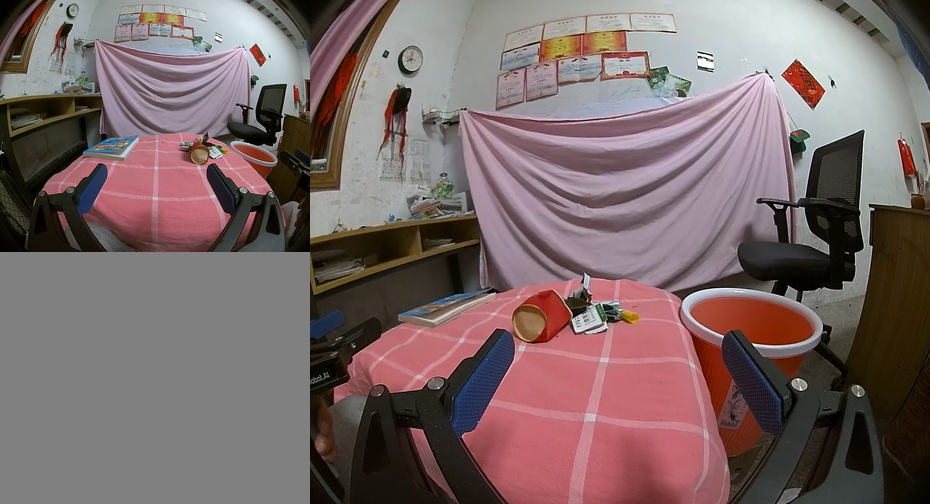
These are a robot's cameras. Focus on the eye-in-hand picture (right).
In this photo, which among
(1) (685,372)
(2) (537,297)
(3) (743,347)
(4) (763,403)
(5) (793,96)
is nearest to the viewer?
(4) (763,403)

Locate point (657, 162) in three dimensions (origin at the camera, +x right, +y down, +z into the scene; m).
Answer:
(0.194, -0.450, 1.175)

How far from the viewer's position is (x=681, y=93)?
3.742 ft

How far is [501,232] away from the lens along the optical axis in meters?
1.180

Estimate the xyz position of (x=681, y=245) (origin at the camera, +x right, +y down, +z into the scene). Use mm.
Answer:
(307, -29, 1203)

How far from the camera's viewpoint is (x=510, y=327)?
0.341 metres

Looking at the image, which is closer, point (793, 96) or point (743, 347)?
point (743, 347)

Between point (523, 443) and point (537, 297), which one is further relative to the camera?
point (537, 297)

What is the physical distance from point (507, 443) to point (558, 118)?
1.395 m

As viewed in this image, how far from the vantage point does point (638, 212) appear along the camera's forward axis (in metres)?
1.204

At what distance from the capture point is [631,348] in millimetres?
290

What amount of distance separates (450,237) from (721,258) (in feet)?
4.735

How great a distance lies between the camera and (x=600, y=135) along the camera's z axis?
1.158 metres

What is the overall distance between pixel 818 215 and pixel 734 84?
876 millimetres

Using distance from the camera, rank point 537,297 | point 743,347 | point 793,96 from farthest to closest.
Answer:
point 793,96
point 537,297
point 743,347

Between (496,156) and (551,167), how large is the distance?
32.9 cm

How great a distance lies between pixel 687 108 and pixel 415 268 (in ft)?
5.599

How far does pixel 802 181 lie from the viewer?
45.31 inches

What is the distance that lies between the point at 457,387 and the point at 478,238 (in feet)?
4.306

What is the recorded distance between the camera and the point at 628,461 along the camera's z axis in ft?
0.414

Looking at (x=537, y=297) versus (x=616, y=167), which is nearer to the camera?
(x=537, y=297)

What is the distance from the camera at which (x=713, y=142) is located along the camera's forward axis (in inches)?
45.04

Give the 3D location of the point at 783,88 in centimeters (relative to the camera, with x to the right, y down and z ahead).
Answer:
(108.5, -108.4, 108.3)
